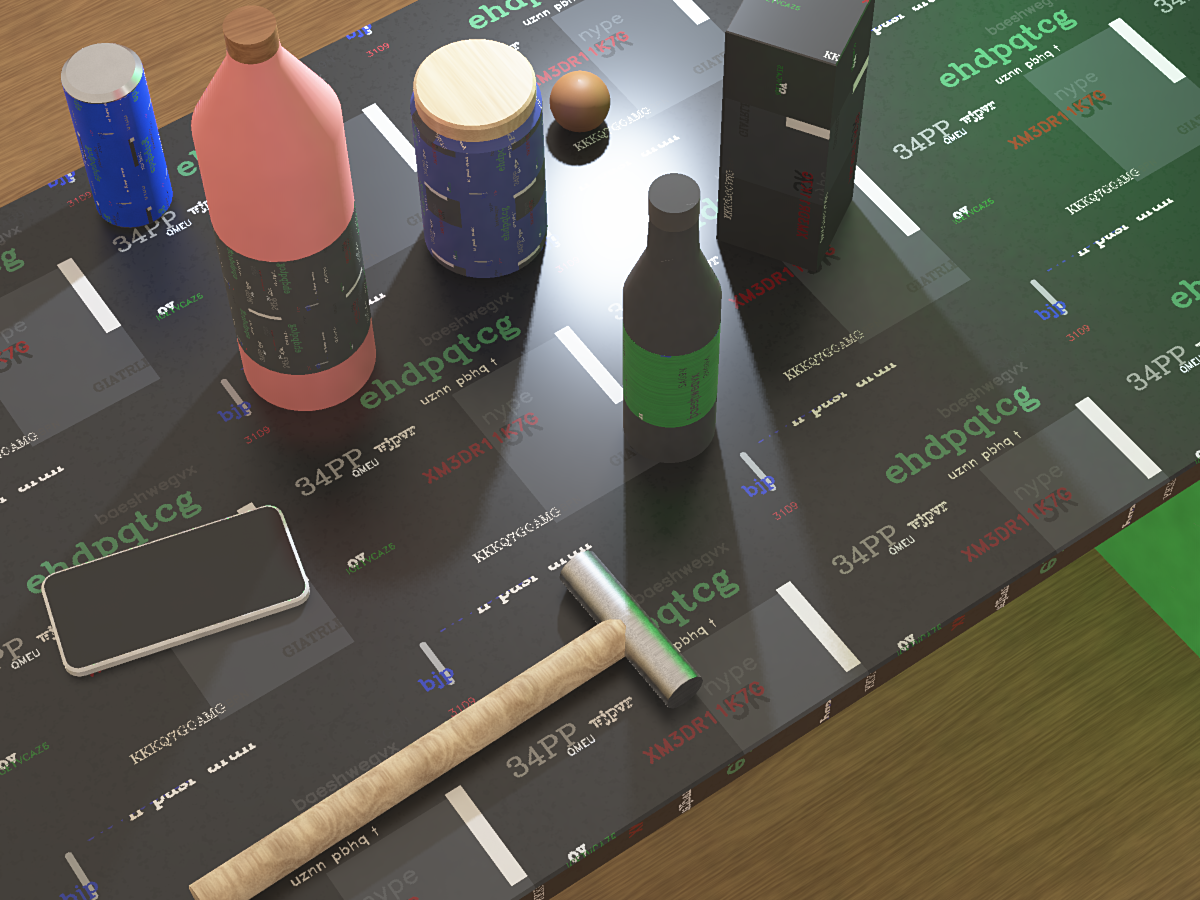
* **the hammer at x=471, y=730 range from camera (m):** 1.4
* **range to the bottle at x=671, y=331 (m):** 1.5
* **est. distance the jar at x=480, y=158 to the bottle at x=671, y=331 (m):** 0.2
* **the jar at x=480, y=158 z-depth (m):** 1.6
